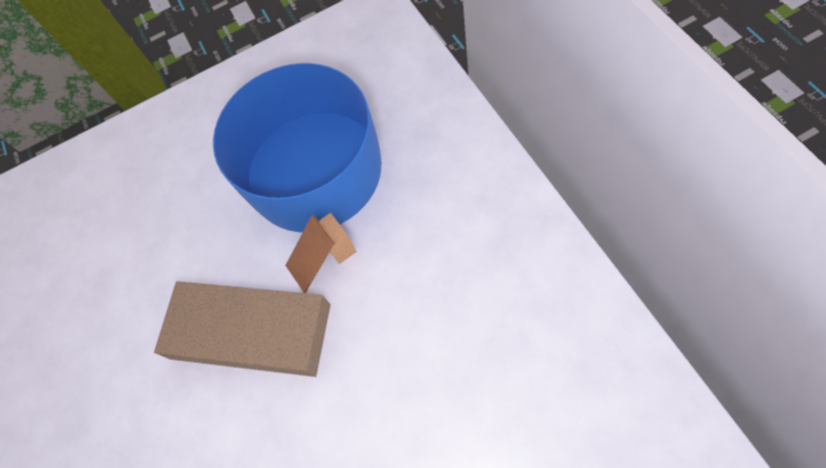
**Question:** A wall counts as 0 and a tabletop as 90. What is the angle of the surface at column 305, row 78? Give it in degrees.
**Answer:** 1 degree

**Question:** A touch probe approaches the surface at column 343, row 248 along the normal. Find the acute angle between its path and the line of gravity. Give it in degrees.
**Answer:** 90 degrees

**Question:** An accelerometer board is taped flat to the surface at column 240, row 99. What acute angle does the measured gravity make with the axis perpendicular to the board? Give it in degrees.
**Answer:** 89 degrees

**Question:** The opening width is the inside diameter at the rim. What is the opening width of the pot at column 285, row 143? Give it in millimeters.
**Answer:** 227 mm

